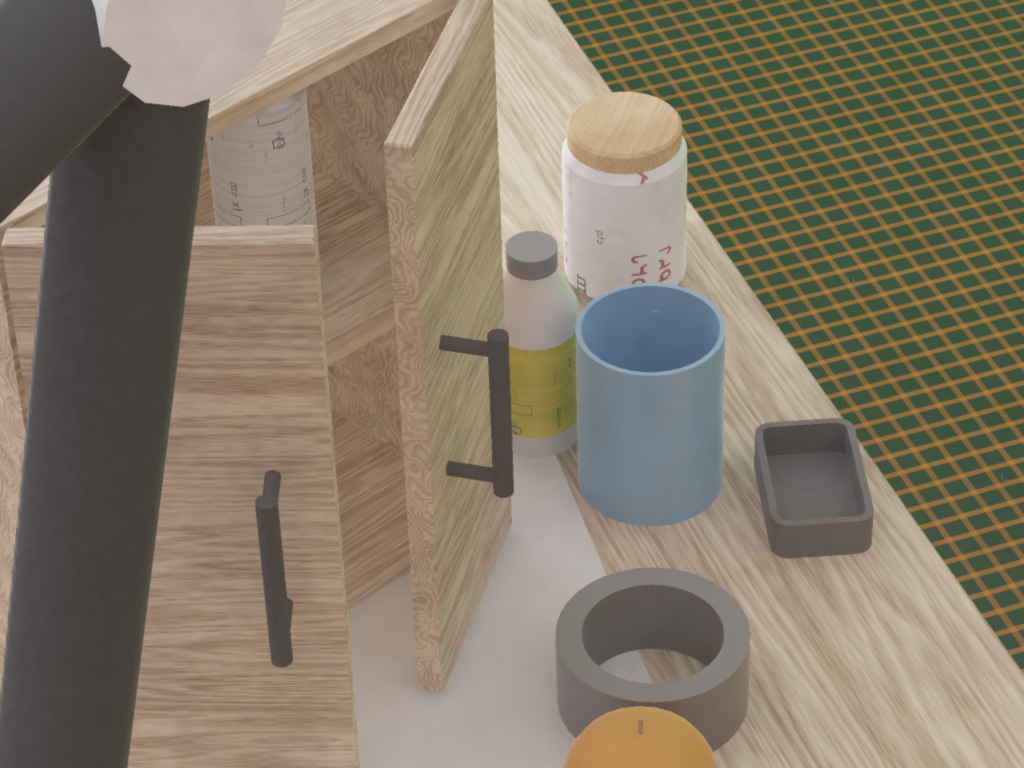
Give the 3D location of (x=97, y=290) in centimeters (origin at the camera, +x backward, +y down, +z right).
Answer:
(-129.9, -3.8, -16.8)

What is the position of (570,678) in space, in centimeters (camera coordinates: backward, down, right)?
(-169.3, 15.5, 3.1)

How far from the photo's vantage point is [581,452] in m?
1.85

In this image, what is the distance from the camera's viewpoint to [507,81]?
7.246ft

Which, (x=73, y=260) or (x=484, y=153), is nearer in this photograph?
(x=73, y=260)

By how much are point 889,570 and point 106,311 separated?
650mm

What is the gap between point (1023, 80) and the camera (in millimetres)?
3788

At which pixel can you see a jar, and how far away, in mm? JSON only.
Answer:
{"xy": [624, 193], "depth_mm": 1949}

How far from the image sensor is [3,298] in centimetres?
149.5

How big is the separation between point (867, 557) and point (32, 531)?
1.992ft

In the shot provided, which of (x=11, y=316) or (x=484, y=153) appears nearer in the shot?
(x=11, y=316)

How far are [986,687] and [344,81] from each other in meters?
0.48

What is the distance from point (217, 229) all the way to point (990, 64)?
2.47 metres

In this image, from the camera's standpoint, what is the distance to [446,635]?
68.10 inches

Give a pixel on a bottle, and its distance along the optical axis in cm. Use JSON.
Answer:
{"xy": [540, 346], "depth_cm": 184.4}

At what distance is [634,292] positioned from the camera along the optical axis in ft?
6.05

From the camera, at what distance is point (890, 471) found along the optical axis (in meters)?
3.25

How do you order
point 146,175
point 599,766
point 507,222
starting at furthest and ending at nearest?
point 507,222 → point 599,766 → point 146,175

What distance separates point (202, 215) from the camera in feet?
5.83
